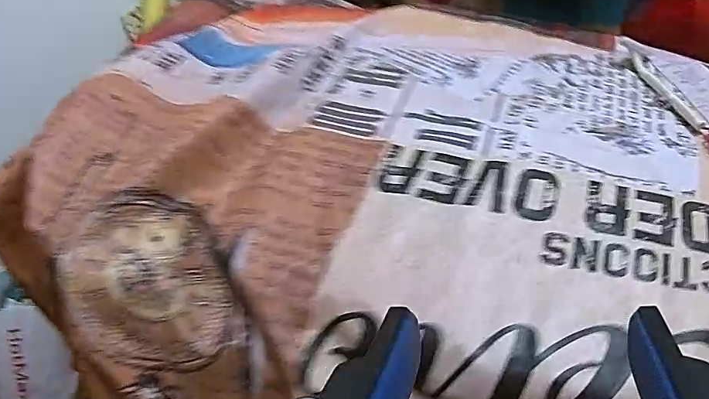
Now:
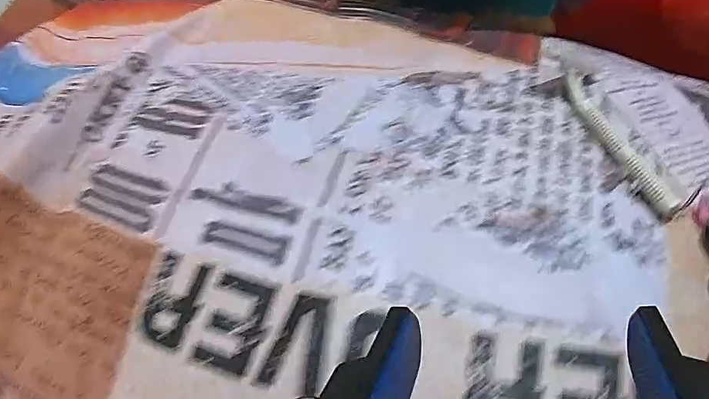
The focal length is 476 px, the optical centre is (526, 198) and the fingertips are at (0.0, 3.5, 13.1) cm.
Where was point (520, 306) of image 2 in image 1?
[613, 170]
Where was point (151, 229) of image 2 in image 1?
[375, 134]
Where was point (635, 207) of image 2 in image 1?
[678, 126]
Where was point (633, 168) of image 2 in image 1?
[676, 107]
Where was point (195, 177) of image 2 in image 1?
[405, 108]
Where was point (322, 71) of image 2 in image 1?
[475, 53]
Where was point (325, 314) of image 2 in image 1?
[504, 169]
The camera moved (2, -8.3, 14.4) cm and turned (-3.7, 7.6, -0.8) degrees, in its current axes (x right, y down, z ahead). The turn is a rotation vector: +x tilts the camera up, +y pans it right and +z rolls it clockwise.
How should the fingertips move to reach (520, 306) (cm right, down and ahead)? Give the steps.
Same point in image 1: (613, 170)
Lens distortion: small
Corrected for the turn = (613, 170) rotated by (3.7, -7.6, 0.8) degrees = (550, 140)
Shift in y = 140 - 306 = -166 px
Pixels from centre = 140 - 198 = -58 px
Depth = (focal length * move down - pixels from centre * move ahead) / shift = (476 * (-8.3) - (-58) * 14.4) / (-166) = (-3950.8 - (-835.2)) / (-166) = -3115.6 / (-166) = 18.8 cm
Right of the camera = (x - centre x) * depth / focal length = (520 - 526) * 18.8 / 476 = -0.2 cm
Down from the camera = (y - centre y) * depth / focal length = (306 - 198) * 18.8 / 476 = 4.3 cm
Offset = (right, down, depth) - fingertips = (-0.2, 4.3, 18.8) - (0.0, 3.5, 13.1) = (-0.2, 0.8, 5.7) cm
Between the fingers? no
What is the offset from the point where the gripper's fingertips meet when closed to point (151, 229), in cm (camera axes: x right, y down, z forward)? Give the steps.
Same point in image 1: (375, 134)
Lens distortion: too large to triangulate
Depth: about 16.6 cm
Right of the camera: about -17.1 cm
Down from the camera: about 1.4 cm
Offset = (right, down, depth) - fingertips = (-17.1, 1.4, 16.6) - (0.0, 3.5, 13.1) = (-17.1, -2.1, 3.5) cm
Between the fingers? no
